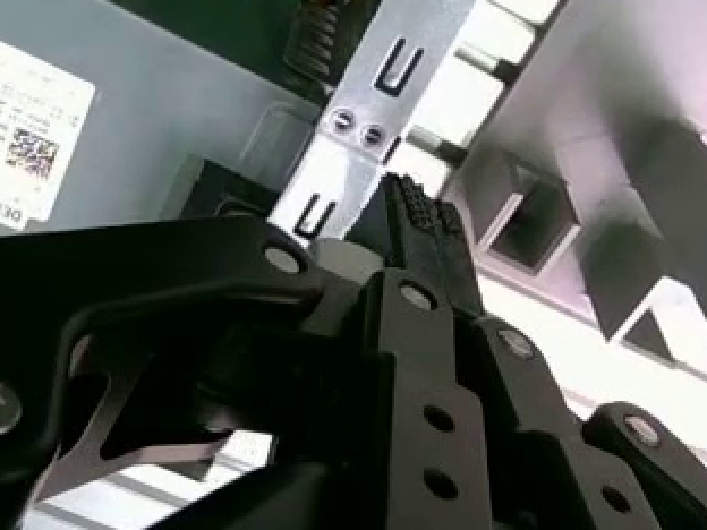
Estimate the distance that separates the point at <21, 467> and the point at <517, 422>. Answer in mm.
58

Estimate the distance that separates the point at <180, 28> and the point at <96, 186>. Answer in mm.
41

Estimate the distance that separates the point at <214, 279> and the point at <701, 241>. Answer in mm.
239

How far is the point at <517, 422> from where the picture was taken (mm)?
107

